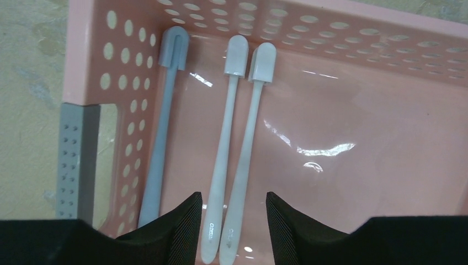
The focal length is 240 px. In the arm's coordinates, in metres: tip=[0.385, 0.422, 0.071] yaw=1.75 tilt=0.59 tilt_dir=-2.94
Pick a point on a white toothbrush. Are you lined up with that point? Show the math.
White toothbrush: pixel (238, 46)
Going straight down, the gripper lands at: (235, 171)
Offset right in the picture: about 0.002 m
Offset up in the picture: about 0.092 m
Picture right, in the arm's axes = (cos(yaw), sin(yaw)) = (cos(1.75), sin(1.75)) = (-0.178, 0.984)
Picture up, in the arm's axes = (-sin(yaw), cos(yaw)) = (-0.984, -0.178)
Move = offset right * picture right + offset up * picture up = 0.002 * (-0.178, 0.984) + 0.092 * (-0.984, -0.178) = (-0.091, -0.014) m
Target = tip + move = (0.385, 0.422) + (-0.091, -0.014) = (0.294, 0.408) m
Length of the move = sqrt((-0.091)^2 + (-0.014)^2) = 0.092 m
Lined up (within 0.02 m)? 0.092 >= 0.02, so no
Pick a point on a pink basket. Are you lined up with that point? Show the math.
Pink basket: pixel (360, 153)
Going straight down, the gripper lands at: (235, 171)
Offset right in the picture: about 0.102 m
Offset up in the picture: about 0.014 m
Picture right, in the arm's axes = (cos(yaw), sin(yaw)) = (cos(1.75), sin(1.75)) = (-0.178, 0.984)
Picture up, in the arm's axes = (-sin(yaw), cos(yaw)) = (-0.984, -0.178)
Move = offset right * picture right + offset up * picture up = 0.102 * (-0.178, 0.984) + 0.014 * (-0.984, -0.178) = (-0.032, 0.098) m
Target = tip + move = (0.385, 0.422) + (-0.032, 0.098) = (0.353, 0.520) m
Length of the move = sqrt((-0.032)^2 + 0.098^2) = 0.103 m
Lined up (within 0.02 m)? 0.103 >= 0.02, so no
